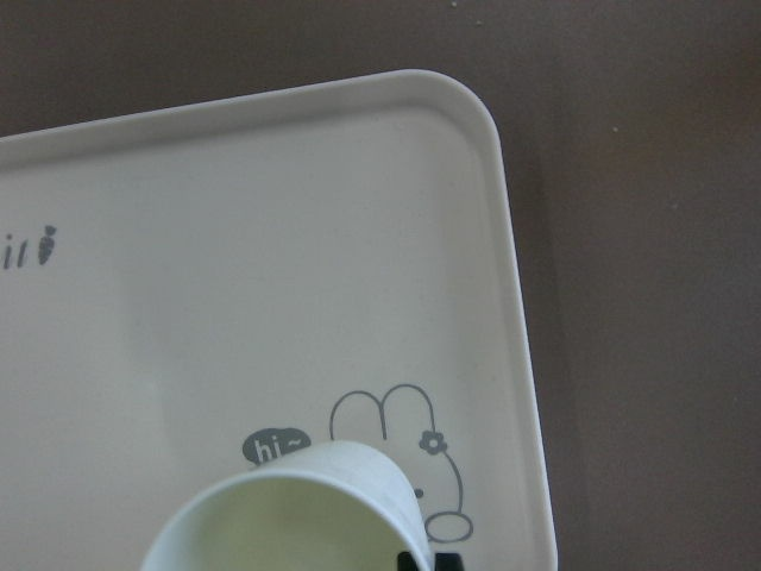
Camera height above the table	9 in
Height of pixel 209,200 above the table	0 in
